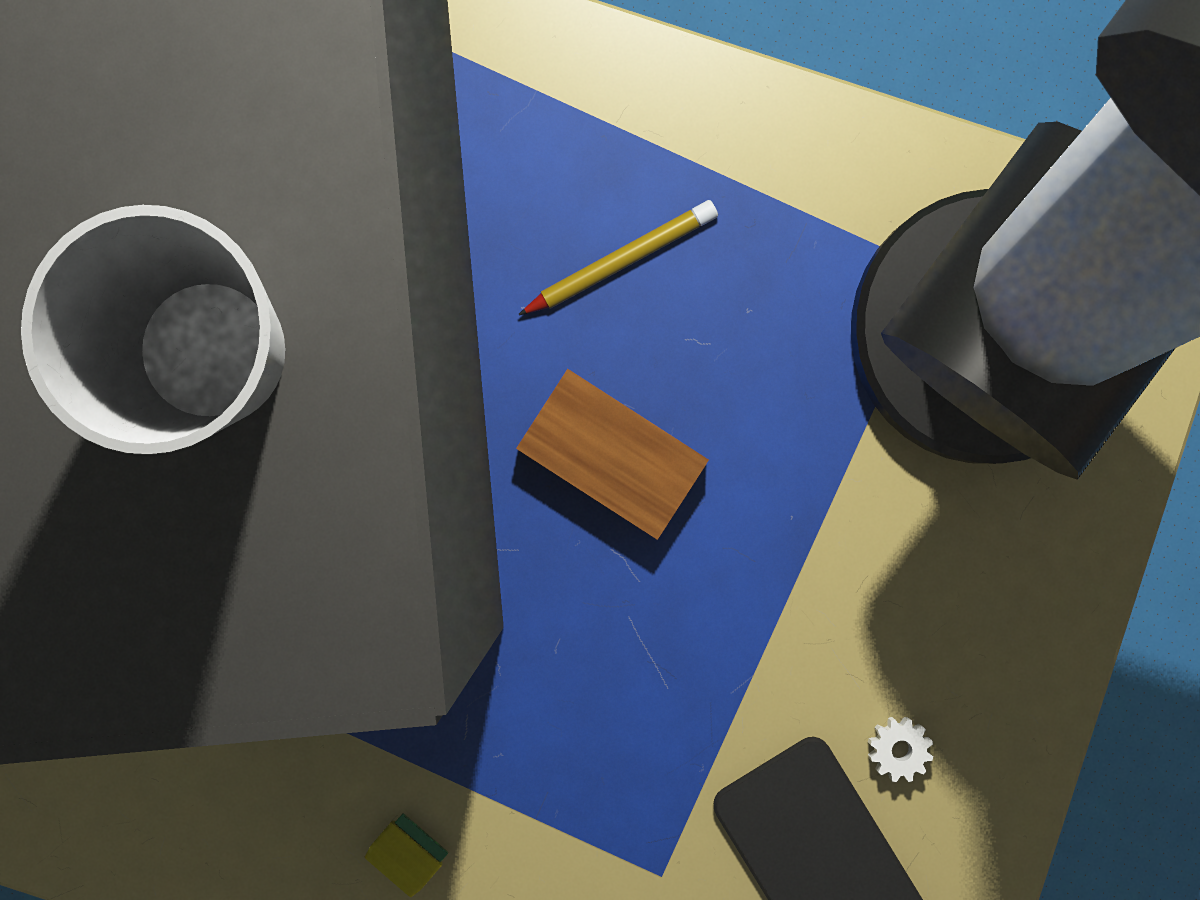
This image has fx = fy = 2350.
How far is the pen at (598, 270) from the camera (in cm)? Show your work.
Real size ≈ 11.6 cm
Opposite edges: (519, 314), (714, 207)
Size in pixels = √((714 - 519)² + (314 - 207)²) = 222 px
Depth = focal length · real size / size in pixels = 2350 · 11.6 / 222 = 122.8 cm
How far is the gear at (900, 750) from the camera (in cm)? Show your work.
Real size ≈ 2.7 cm
Opposite edges: (900, 722), (900, 775)
Size in pixels = 775 - 722 = 53 px
Depth = focal length · real size / size in pixels = 2350 · 2.7 / 53 = 119.7 cm
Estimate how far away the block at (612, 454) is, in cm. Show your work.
Real size ≈ 8.5 cm
Opposite edges: (542, 409), (682, 499)
Size in pixels = √((682 - 542)² + (499 - 409)²) = 166 px
Depth = focal length · real size / size in pixels = 2350 · 8.5 / 166 = 120.3 cm
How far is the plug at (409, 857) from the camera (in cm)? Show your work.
Real size ≈ 3.5 cm
Opposite edges: (381, 833), (431, 876)
Size in pixels = √((431 - 381)² + (876 - 833)²) = 66 px
Depth = focal length · real size / size in pixels = 2350 · 3.5 / 66 = 124.6 cm
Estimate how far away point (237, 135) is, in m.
0.772
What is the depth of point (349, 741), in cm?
122.9
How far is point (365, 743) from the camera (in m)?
1.229
